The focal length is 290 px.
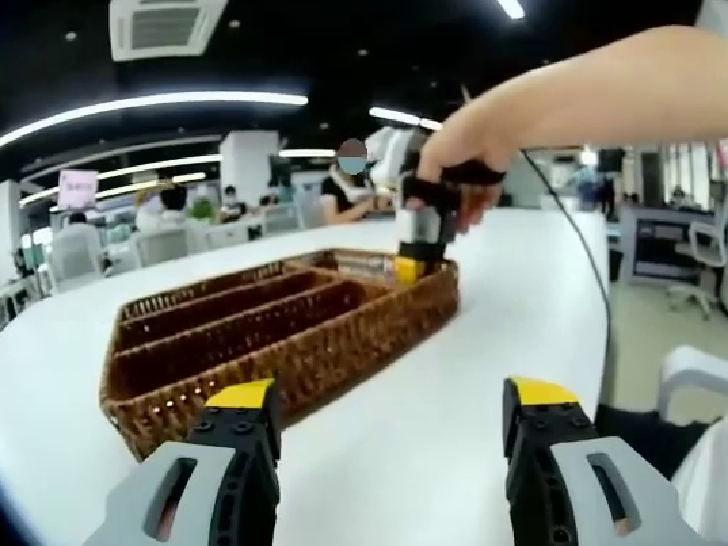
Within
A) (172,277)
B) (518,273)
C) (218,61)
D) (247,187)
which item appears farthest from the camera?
(247,187)

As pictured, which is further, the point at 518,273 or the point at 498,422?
the point at 518,273

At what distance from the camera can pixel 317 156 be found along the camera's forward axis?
422.7cm

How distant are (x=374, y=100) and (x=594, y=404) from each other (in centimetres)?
442.2

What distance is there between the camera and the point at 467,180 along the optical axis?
10.90 inches

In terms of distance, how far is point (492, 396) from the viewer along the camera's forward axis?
166 mm

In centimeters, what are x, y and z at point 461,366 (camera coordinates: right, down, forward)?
(7.5, 7.3, 20.6)

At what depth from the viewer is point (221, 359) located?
0.710 ft

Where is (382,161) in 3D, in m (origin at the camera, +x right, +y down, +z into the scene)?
(0.021, -0.126, 0.310)

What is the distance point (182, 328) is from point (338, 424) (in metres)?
0.206

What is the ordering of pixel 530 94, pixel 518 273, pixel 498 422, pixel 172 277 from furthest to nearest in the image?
1. pixel 172 277
2. pixel 518 273
3. pixel 530 94
4. pixel 498 422

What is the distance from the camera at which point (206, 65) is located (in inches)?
84.72

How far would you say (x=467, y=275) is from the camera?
42.0 centimetres

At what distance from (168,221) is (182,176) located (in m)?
3.129

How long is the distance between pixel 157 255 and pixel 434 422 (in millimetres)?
1869

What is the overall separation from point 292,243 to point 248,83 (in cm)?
310.7

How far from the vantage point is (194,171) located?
3892mm

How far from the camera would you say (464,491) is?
102 millimetres

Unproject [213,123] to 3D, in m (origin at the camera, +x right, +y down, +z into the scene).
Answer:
(-2.322, -2.222, 3.501)

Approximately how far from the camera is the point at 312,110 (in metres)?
3.771

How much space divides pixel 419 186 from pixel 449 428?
0.220 metres

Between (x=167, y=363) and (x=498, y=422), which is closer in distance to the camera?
(x=498, y=422)

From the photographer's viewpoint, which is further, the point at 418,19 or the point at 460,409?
the point at 418,19
